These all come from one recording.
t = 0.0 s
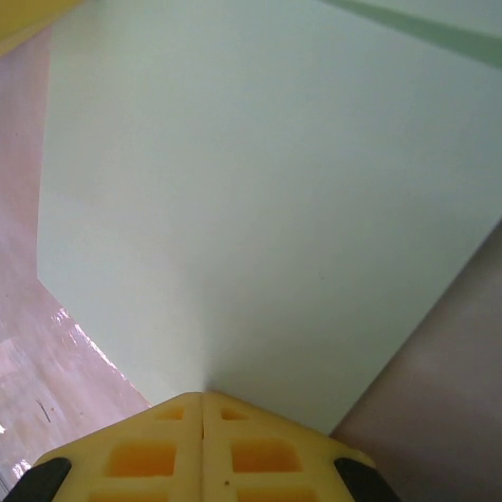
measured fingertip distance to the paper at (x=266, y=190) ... 5.4 centimeters.
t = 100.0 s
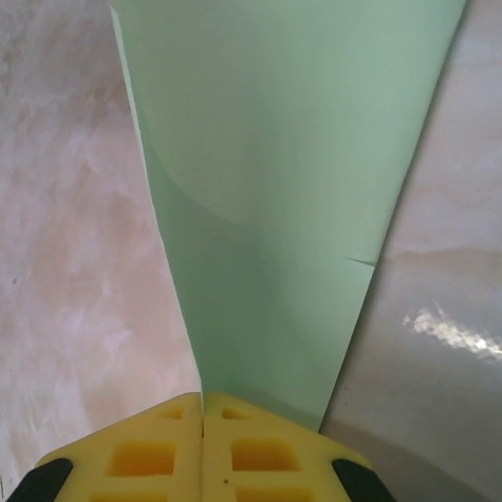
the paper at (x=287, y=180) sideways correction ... Right: 1.9 centimeters.
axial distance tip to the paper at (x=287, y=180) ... 2.4 centimeters.
